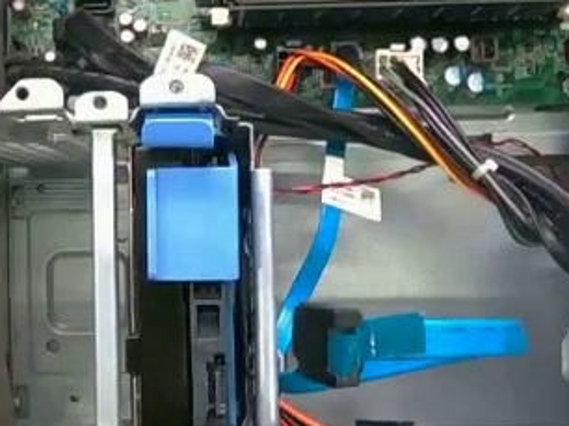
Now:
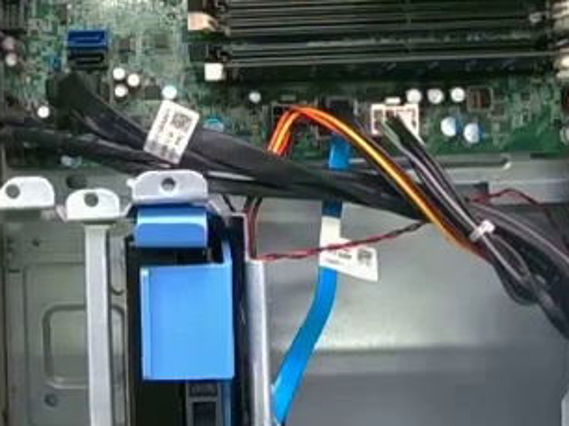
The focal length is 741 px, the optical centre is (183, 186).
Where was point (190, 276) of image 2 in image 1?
[196, 178]
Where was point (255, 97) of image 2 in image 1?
[261, 44]
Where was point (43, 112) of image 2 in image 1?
[50, 56]
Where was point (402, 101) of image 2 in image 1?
[407, 47]
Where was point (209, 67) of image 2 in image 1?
[215, 12]
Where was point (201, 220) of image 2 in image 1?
[208, 121]
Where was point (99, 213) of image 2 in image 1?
[107, 115]
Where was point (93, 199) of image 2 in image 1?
[102, 102]
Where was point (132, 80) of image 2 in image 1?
[139, 26]
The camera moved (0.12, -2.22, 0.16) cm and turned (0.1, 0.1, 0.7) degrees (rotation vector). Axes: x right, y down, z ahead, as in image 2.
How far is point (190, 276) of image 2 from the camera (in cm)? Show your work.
Same point in image 1: (196, 178)
Lens distortion: small
With the camera's turn undone = (196, 178) rotated by (-0.1, -0.1, -0.7) degrees = (195, 179)
Parallax in y = 179 - 276 = -97 px
Pixels from centre = 179 - 186 = -7 px
Depth = (focal length * move down - pixels from centre * move ahead) / parallax = (741 * (-2.22) - (-7) * 0.16) / (-97) = (-1645.02 - (-1.12)) / (-97) = -1643.9 / (-97) = 16.9 cm
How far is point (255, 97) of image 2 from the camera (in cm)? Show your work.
Same point in image 1: (261, 44)
Lens distortion: small
With the camera's turn undone = (261, 44) rotated by (-0.1, -0.1, -0.7) degrees = (258, 44)
Parallax in y = 44 - 97 = -53 px
Pixels from centre = 44 - 186 = -142 px
Depth = (focal length * move down - pixels from centre * move ahead) / parallax = (741 * (-2.22) - (-142) * 0.16) / (-53) = (-1645.02 - (-22.72)) / (-53) = -1622.3 / (-53) = 30.6 cm
